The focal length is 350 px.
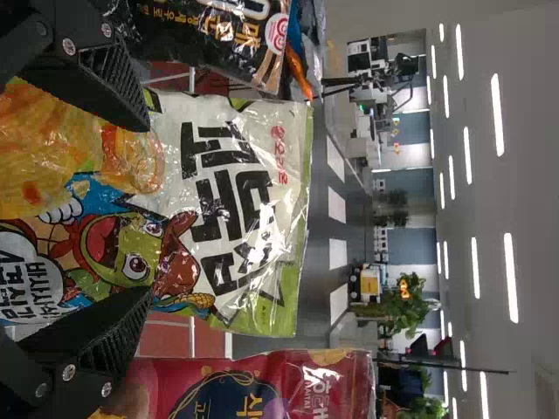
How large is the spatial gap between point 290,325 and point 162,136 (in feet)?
0.500

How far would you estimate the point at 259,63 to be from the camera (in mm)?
229

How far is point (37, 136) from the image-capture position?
171mm

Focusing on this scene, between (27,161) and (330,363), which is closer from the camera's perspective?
(27,161)

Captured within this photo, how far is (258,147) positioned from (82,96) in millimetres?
117

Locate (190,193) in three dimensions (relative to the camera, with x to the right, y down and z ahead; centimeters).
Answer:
(-5.3, -0.8, 19.9)

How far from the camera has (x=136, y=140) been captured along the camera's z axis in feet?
0.623

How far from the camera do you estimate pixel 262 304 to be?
0.232 m

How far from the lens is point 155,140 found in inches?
7.66

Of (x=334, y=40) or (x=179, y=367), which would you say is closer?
(x=179, y=367)

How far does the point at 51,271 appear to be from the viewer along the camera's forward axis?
172mm

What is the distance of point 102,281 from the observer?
0.592 feet

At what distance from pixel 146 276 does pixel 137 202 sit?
41 millimetres

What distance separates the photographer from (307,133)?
0.255m

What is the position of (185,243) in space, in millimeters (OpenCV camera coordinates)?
(-55, 20, 195)

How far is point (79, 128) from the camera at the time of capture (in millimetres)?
179

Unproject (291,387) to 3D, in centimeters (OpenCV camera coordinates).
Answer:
(0.5, 10.8, 20.5)

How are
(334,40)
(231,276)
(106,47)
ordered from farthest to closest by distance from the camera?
(334,40) → (231,276) → (106,47)

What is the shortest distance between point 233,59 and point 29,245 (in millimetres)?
159

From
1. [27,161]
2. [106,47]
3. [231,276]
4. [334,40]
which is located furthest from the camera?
[334,40]

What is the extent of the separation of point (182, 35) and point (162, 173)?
3.64 inches
